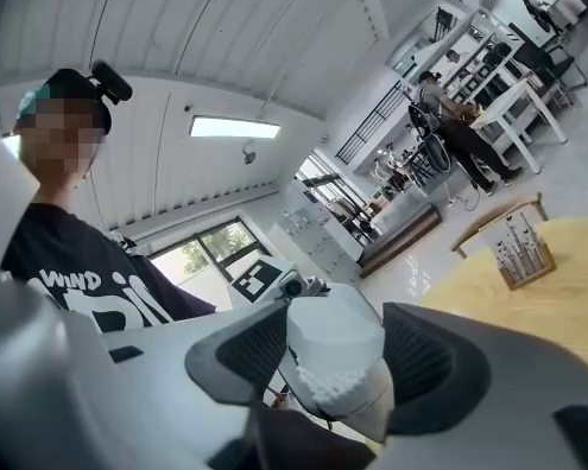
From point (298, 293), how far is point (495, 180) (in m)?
2.779

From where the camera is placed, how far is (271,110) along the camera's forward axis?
2.117 metres

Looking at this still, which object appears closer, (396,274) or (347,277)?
(396,274)

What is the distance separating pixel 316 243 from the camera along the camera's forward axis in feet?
10.723

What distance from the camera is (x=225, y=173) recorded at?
2.816 metres

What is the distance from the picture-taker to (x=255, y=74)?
1.620 metres

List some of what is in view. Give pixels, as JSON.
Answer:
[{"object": "rack", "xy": [522, 252]}]

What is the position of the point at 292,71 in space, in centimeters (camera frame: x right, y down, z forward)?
(-12.0, -213.3, 185.0)

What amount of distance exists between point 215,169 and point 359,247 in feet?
10.477

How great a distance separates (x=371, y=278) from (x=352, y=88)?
3.534m

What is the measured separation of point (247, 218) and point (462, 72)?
4.411 metres

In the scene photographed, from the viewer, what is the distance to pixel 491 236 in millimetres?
211

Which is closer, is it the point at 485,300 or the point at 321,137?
the point at 485,300

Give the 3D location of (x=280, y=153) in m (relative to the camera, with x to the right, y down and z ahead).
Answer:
(-0.303, -1.615, 3.416)

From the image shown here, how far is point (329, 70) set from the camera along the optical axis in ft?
7.017

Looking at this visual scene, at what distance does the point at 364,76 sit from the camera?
2.311 meters

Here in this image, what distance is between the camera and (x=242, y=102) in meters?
1.703

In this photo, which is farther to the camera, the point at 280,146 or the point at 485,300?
the point at 280,146
